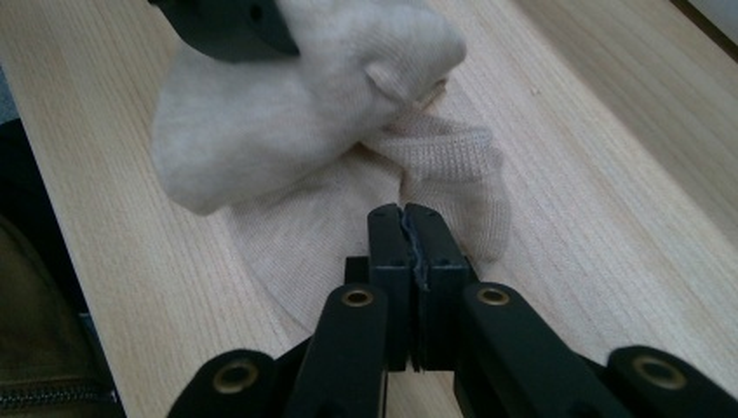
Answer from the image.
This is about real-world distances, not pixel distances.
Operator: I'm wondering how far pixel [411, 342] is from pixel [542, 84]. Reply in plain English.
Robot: The distance from pixel [542, 84] to pixel [411, 342] is 4.1 inches.
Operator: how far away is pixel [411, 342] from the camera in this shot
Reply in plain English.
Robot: From the look of it, pixel [411, 342] is 2.6 inches from the camera.
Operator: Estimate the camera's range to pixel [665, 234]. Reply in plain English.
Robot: The distance from the camera to pixel [665, 234] is 4.4 inches.
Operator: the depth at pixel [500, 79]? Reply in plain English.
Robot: Pixel [500, 79] is at a depth of 5.1 inches.
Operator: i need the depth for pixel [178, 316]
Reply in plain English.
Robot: Pixel [178, 316] sits 4.5 inches from the camera.
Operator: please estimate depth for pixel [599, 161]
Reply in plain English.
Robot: The z-distance from the camera to pixel [599, 161] is 4.7 inches.
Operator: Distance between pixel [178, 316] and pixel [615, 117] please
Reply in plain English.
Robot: Measured point to point, pixel [178, 316] and pixel [615, 117] are 6.0 inches apart.
